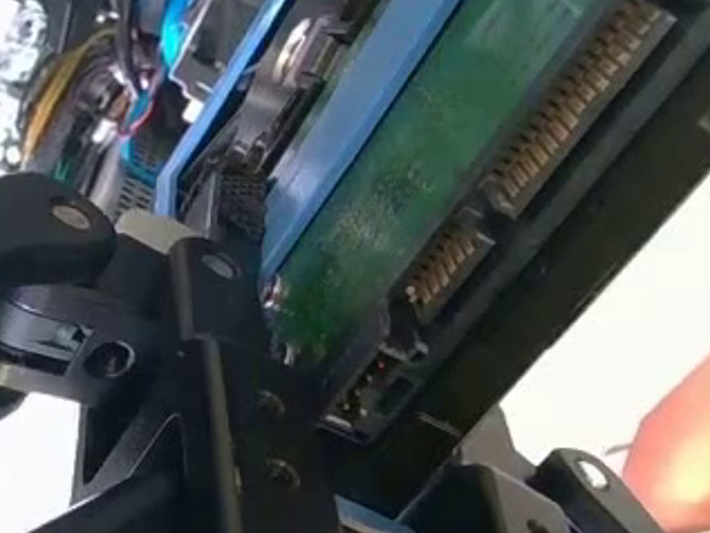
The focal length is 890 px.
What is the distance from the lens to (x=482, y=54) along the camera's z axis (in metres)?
0.11

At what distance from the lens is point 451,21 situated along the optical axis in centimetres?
11.6

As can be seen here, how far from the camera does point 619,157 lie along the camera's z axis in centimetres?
9.1

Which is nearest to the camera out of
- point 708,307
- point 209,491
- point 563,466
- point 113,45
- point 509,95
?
point 209,491

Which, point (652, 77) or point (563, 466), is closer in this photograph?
point (652, 77)

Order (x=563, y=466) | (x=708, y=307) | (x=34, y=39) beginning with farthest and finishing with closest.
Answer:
1. (x=708, y=307)
2. (x=34, y=39)
3. (x=563, y=466)

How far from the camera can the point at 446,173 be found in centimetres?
10.4

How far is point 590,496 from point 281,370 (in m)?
0.05

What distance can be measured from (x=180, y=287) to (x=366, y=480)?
0.110ft

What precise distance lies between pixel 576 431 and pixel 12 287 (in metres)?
0.51

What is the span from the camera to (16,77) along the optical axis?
39.1 cm

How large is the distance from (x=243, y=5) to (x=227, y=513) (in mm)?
217

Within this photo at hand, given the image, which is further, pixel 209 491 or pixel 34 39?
pixel 34 39

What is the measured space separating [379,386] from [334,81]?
57 millimetres

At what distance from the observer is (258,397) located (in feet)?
0.29

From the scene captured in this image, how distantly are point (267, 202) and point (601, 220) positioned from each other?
64mm

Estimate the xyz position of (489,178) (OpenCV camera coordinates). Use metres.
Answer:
(0.014, -0.010, 0.099)

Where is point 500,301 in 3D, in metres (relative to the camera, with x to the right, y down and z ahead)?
(0.016, 0.004, 0.100)

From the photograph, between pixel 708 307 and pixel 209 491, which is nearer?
pixel 209 491

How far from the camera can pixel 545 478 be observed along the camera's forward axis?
0.12 metres

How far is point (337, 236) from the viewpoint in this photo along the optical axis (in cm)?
12.1

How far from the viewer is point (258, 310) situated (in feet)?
0.36

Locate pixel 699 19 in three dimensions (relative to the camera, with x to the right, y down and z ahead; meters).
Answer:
(0.032, -0.023, 0.086)
